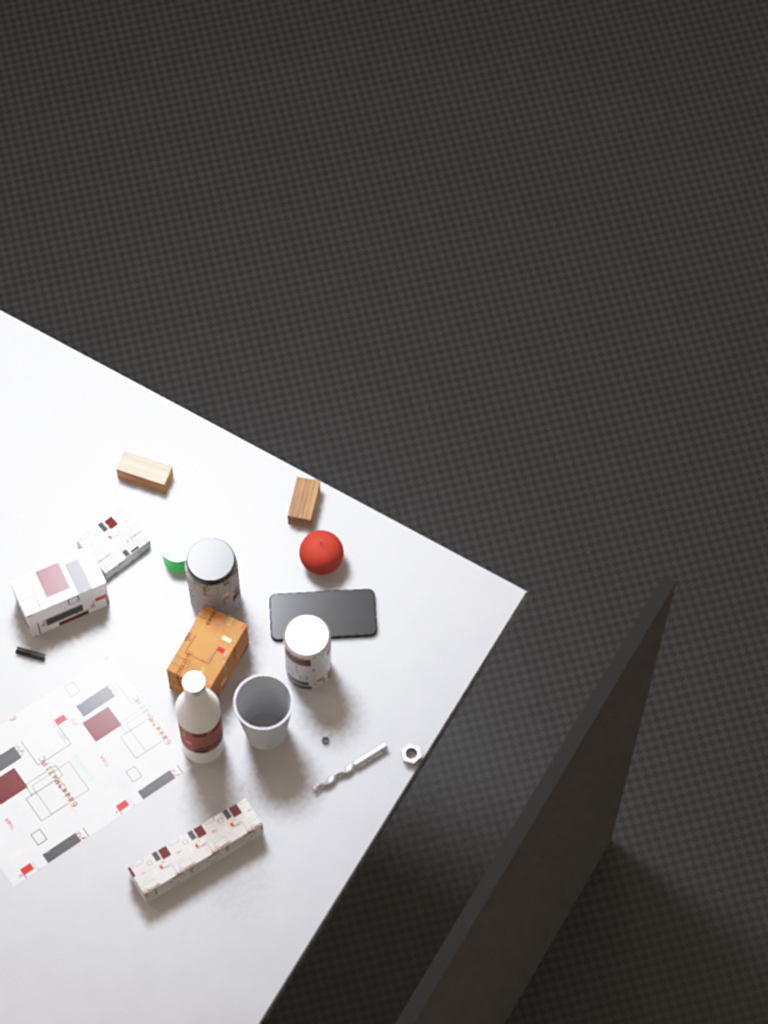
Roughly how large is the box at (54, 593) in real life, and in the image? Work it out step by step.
Real size ≈ 12.5 cm
Edges: (19, 609), (101, 573)
Size in the image = √((101 - 19)² + (609 - 573)²) = 90 px
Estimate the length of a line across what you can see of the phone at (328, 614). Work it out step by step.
Real size ≈ 15.0 cm
Edges: (270, 617), (375, 612)
Size in the image = √((375 - 270)² + (617 - 612)²) = 105 px
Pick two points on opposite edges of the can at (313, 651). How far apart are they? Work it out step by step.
Real size ≈ 6.5 cm
Edges: (284, 653), (330, 650)
Size in the image = √((330 - 284)² + (653 - 650)²) = 46 px
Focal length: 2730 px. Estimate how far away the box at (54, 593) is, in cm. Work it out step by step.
Distance from the camera = focal length · real size / size in the image = 2730 · 12.5 / 90 = 379.2 cm
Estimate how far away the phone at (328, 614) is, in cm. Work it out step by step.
Distance from the camera = focal length · real size / size in the image = 2730 · 15.0 / 105 = 390.0 cm
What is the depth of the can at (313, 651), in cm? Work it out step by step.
Distance from the camera = focal length · real size / size in the image = 2730 · 6.5 / 46 = 385.8 cm
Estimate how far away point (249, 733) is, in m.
3.771
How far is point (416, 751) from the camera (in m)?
3.823
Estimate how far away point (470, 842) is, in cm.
463.5
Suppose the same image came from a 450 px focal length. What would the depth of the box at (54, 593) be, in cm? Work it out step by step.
Distance from the camera = focal length · real size / size in the image = 450 · 12.5 / 90 = 62.5 cm
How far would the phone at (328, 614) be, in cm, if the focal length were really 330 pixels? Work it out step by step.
Distance from the camera = focal length · real size / size in the image = 330 · 15.0 / 105 = 47.1 cm
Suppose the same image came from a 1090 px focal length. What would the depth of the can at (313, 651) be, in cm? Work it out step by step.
Distance from the camera = focal length · real size / size in the image = 1090 · 6.5 / 46 = 154.0 cm
